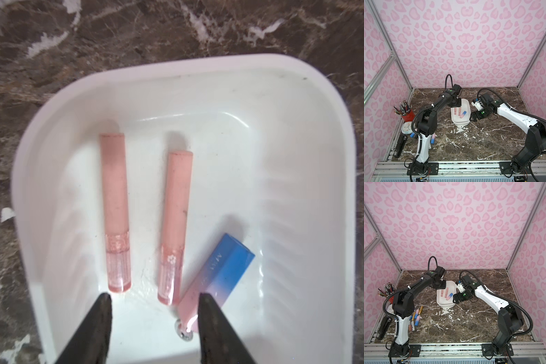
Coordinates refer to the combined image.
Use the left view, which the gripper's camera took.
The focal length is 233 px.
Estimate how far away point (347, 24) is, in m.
0.176
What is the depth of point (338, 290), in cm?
13.3
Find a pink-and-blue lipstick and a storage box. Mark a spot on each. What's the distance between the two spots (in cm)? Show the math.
Pink-and-blue lipstick: pixel (222, 268), depth ≈ 16.6 cm
Storage box: pixel (190, 65), depth ≈ 10.0 cm
Gap across the image ≈ 11.2 cm
Depth gap = 16.6 − 10.0 = 6.6 cm
Straight-line distance = √(gap across the image² + depth gap²) = √(11.2² + 6.6²) = 13.0 cm
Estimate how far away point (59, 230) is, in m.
0.131
